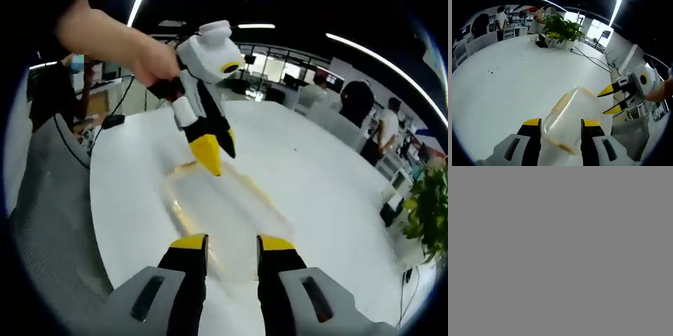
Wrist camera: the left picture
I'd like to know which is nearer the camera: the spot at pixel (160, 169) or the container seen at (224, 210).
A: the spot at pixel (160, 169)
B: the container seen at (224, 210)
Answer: B
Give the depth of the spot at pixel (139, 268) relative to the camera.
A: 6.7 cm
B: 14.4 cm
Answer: B
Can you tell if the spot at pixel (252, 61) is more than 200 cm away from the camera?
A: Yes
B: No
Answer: A
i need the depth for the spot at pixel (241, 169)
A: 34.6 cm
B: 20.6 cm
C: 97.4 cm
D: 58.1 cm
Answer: A
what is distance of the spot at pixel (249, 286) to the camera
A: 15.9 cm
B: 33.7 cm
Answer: A
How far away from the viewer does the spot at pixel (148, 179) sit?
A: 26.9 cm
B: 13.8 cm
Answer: A
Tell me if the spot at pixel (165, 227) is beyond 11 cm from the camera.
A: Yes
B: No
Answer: A
